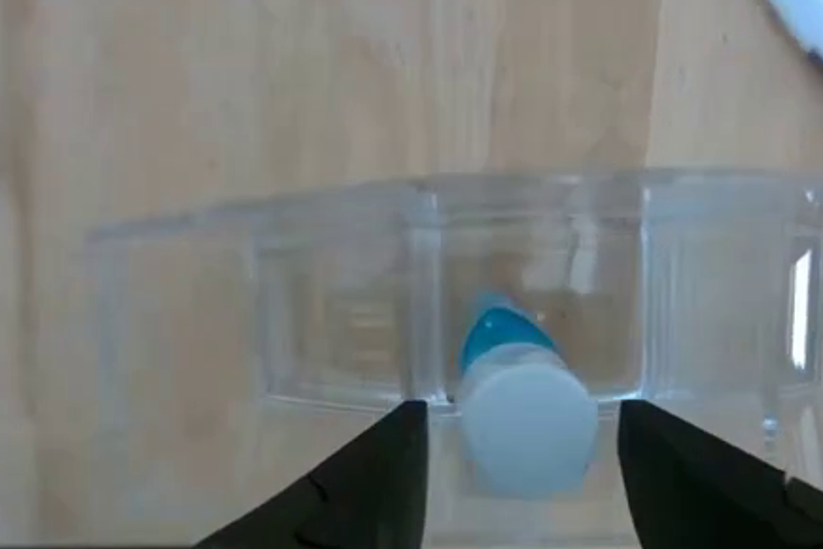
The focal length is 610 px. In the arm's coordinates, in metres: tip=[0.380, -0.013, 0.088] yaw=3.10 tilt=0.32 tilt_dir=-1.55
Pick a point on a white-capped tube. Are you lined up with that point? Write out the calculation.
White-capped tube: pixel (523, 415)
Where the gripper would land: (523, 421)
Gap right in the picture ~ -0.001 m
Gap up in the picture ~ 0.002 m
Picture right, in the arm's axes = (cos(yaw), sin(yaw)) = (cos(3.10), sin(3.10)) = (-0.999, 0.042)
Picture up, in the arm's axes = (-sin(yaw), cos(yaw)) = (-0.042, -0.999)
Move = gap right * picture right + gap up * picture up = -0.001 * (-0.999, 0.042) + 0.002 * (-0.042, -0.999) = (0.001, -0.002) m
Goal = tip + move = (0.380, -0.013) + (0.001, -0.002) = (0.381, -0.015) m
Length of the move = sqrt(0.001**2 + (-0.002)**2) = 0.002 m
Lined up (within 0.02 m)? 0.002 < 0.02, so yes
